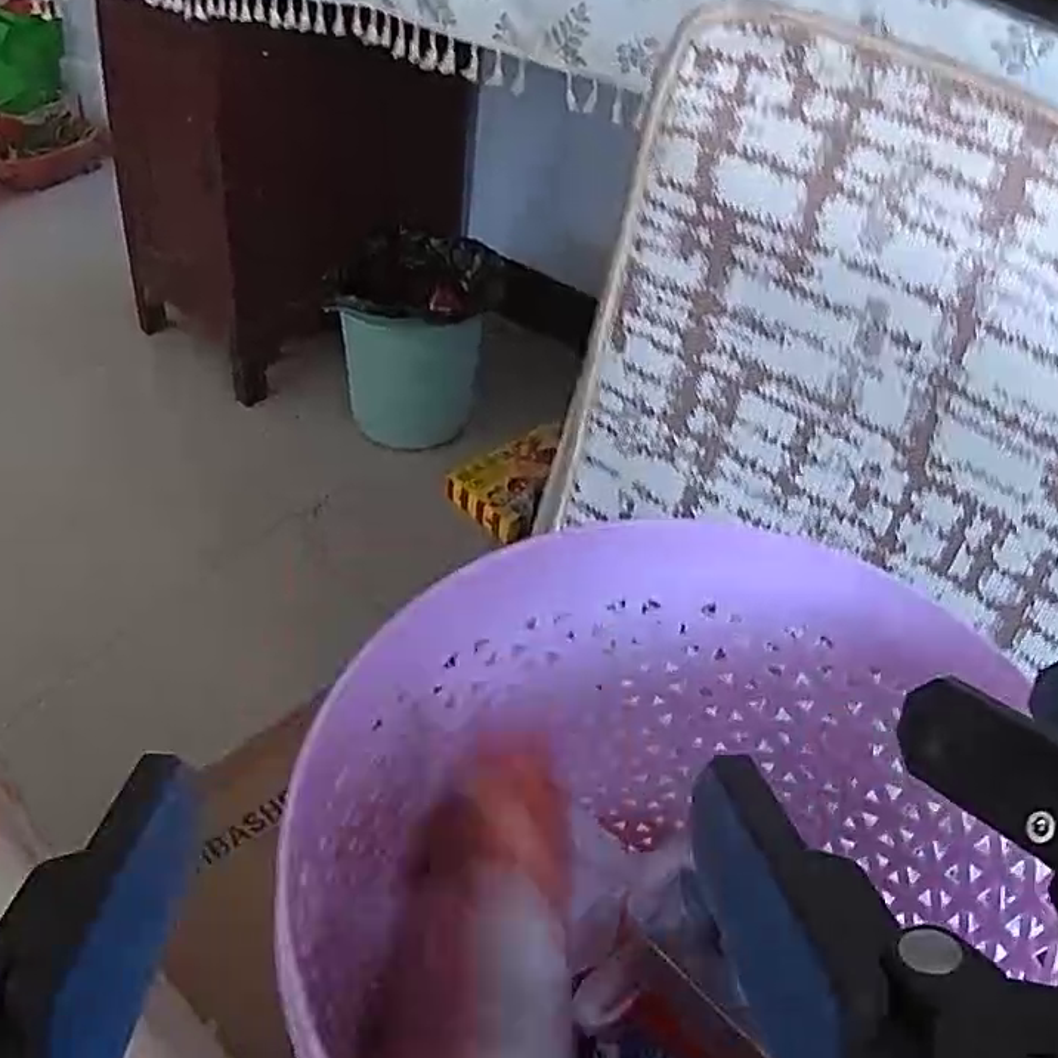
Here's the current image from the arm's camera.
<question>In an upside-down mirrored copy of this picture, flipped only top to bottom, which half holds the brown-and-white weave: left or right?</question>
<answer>Right</answer>
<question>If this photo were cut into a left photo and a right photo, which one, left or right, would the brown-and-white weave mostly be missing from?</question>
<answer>Left</answer>
